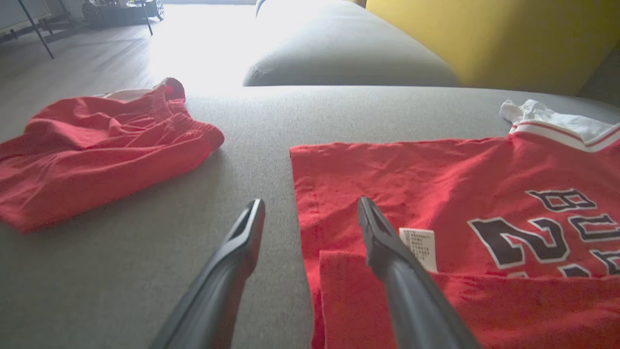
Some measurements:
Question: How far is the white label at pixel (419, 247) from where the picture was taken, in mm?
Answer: Around 170 millimetres.

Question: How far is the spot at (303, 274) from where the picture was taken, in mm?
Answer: Around 162 millimetres.

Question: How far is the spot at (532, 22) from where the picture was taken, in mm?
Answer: Around 481 millimetres.

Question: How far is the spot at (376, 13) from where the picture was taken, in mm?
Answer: Around 1117 millimetres.

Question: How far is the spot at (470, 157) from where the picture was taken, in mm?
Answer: Around 244 millimetres.

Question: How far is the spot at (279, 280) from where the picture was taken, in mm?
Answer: Around 159 millimetres.

